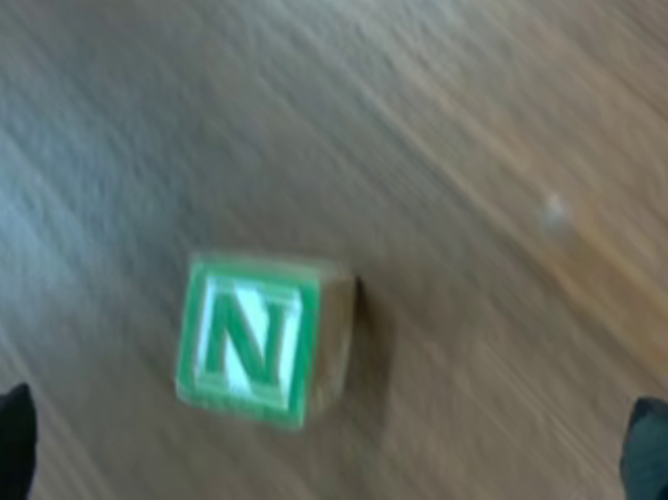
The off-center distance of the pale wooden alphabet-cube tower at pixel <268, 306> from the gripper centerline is 1.2 cm to the left.
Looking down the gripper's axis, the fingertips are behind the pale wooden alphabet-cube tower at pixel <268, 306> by 3.9 cm.
